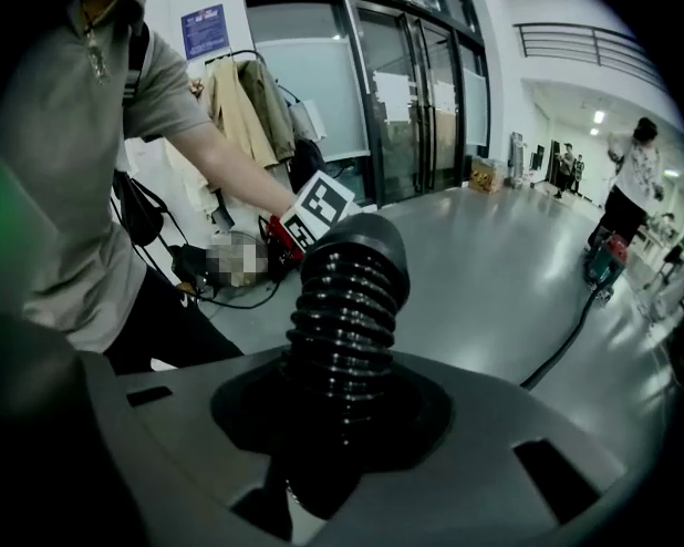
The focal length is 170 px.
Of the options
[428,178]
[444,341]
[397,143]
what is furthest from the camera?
[428,178]

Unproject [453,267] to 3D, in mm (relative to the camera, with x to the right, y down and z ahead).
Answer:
(817, -38, 1112)

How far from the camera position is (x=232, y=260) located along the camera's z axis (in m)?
0.981

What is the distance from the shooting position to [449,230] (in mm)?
1457

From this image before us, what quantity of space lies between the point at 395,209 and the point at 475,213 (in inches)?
39.02

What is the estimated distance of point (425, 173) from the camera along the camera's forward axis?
1.929 m

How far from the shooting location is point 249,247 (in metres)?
1.006

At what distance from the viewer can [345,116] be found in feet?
4.047

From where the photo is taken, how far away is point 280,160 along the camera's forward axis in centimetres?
67.5

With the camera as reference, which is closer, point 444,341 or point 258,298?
point 444,341

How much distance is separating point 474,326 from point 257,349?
1207 mm

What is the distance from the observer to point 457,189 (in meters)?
2.243

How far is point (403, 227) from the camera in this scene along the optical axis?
1.589m

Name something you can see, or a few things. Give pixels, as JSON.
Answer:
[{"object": "vacuum cleaner", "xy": [603, 259]}, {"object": "hose", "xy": [344, 321]}]

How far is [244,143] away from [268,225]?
22.71 inches

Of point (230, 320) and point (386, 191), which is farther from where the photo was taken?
point (386, 191)

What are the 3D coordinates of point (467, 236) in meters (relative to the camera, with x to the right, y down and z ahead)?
(1.185, -0.335, 1.356)

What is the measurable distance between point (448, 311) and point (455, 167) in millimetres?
2520
